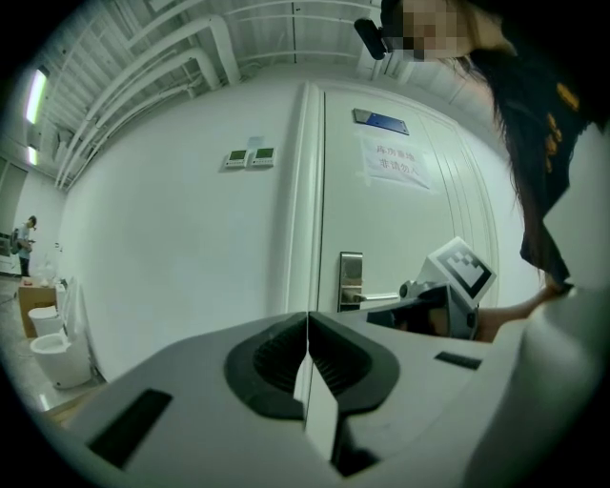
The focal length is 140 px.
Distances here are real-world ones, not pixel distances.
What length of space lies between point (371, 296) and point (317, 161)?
479mm

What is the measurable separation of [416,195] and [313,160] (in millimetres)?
415

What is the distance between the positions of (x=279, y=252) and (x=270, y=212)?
0.134 meters

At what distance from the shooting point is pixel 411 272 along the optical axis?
0.418 m

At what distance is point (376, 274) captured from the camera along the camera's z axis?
418 mm

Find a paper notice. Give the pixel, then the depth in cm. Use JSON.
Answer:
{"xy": [393, 162], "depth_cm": 48.3}

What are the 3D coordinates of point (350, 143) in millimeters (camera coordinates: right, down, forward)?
(177, -399, 498)

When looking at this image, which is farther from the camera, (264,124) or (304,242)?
(264,124)

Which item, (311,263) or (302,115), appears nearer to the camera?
(311,263)

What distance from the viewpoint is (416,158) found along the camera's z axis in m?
0.492

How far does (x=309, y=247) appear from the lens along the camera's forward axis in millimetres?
425

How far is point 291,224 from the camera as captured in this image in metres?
0.417

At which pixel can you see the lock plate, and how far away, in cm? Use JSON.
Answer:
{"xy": [351, 278], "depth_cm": 40.8}

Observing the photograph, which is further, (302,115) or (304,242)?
(302,115)

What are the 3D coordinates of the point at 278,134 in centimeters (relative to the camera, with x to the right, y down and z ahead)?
(-11.2, -44.2, 50.4)

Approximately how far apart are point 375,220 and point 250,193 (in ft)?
1.411

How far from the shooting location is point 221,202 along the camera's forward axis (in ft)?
1.497

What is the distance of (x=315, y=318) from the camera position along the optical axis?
9.5cm

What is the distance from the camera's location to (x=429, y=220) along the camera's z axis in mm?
447
